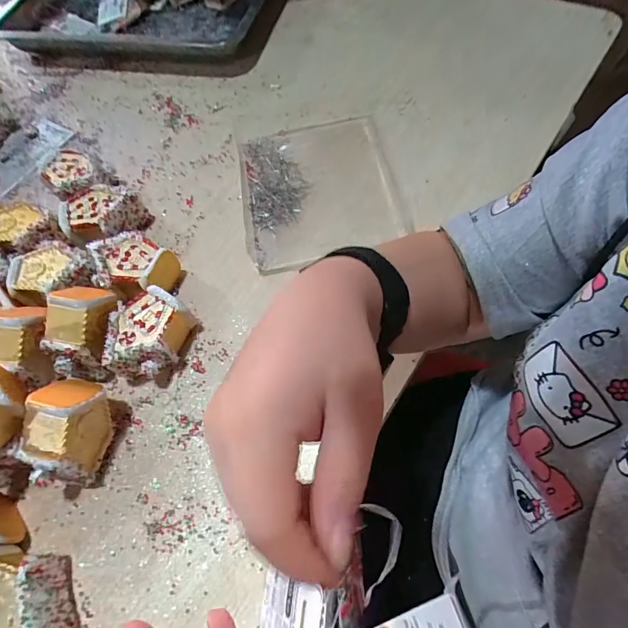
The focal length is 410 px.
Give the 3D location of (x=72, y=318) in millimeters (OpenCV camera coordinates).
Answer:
(-214, 4, 359)

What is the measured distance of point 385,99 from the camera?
53.4 centimetres

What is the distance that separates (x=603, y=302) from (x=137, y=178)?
0.516m

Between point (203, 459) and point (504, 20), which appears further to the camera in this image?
point (504, 20)

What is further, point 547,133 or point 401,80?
point 401,80

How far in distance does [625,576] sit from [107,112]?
28.58 inches

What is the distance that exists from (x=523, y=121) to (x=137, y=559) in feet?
2.009

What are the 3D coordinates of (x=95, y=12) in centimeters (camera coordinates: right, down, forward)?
(-38.9, -53.7, 72.3)

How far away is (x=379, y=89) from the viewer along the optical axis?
551 millimetres

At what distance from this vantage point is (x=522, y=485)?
275 millimetres

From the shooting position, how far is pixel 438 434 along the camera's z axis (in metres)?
0.427

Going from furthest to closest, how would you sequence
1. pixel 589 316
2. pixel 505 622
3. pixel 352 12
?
pixel 352 12
pixel 505 622
pixel 589 316

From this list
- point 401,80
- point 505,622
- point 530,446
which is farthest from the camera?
point 401,80

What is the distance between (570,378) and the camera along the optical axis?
9.11 inches

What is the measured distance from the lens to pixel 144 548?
12.87 inches

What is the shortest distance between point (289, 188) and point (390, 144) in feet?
0.471

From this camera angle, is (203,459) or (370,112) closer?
(203,459)

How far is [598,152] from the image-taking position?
0.233 metres

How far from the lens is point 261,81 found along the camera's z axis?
1.878 feet

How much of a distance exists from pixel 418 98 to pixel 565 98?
0.593 feet

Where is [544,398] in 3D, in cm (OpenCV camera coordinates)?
(13.7, 5.0, 24.1)

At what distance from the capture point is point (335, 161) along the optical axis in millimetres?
498
